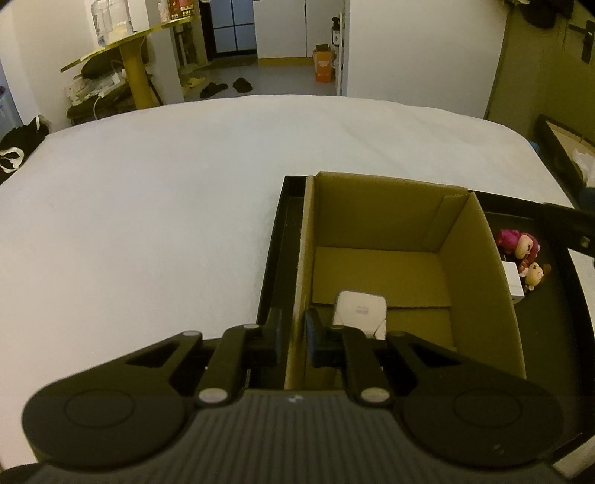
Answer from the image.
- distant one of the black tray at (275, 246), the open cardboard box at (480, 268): The black tray.
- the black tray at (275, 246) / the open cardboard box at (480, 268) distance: 18.6 centimeters.
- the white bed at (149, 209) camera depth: 34.0 centimeters.
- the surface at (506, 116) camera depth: 100.4 centimeters.
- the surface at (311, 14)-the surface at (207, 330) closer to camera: The surface at (207, 330).
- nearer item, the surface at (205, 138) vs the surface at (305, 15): The surface at (205, 138).
